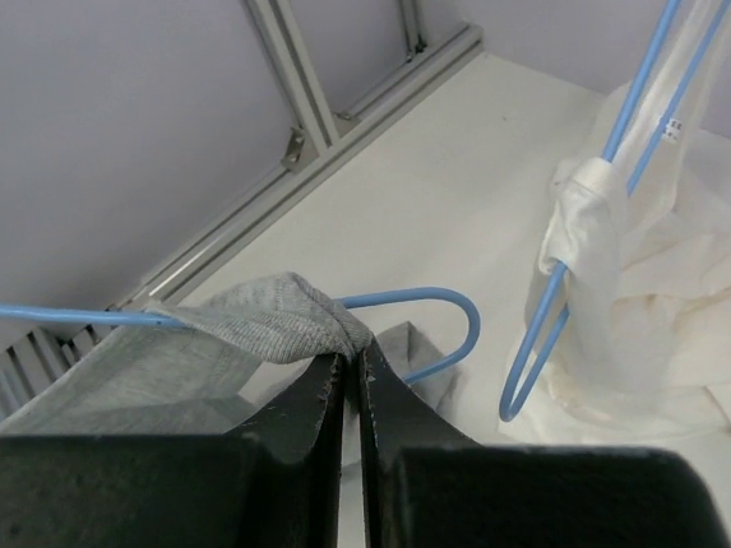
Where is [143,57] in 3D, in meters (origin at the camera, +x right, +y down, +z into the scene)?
(-0.249, -0.243, 0.556)

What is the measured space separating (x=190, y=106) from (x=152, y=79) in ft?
0.191

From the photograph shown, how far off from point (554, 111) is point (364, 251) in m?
0.322

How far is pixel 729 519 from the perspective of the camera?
1.259 feet

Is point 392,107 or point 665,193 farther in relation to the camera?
point 392,107

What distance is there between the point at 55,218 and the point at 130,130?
0.137 metres

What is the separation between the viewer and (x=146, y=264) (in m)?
0.700

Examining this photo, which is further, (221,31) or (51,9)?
(221,31)

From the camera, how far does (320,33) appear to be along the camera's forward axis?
728mm

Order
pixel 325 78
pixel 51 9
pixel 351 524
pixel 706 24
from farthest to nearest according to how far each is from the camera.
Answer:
pixel 325 78 > pixel 51 9 > pixel 706 24 > pixel 351 524

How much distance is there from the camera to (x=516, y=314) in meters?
0.520

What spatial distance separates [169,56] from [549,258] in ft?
1.830

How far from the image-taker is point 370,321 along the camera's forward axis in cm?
55.4

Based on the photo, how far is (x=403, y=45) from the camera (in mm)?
846

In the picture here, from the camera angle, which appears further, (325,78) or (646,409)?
(325,78)

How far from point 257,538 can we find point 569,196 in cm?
15.1

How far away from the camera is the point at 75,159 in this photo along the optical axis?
56.4 centimetres

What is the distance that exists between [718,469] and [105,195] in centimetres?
69.0

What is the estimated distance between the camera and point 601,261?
0.558ft

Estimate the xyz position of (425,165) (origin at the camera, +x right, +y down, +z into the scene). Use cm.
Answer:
(8.0, -14.5, 66.7)

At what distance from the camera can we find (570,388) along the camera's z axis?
0.437 meters

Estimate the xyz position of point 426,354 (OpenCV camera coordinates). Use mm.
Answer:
(63, 84, 518)

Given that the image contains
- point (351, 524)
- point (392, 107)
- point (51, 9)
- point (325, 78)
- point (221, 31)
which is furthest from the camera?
point (325, 78)
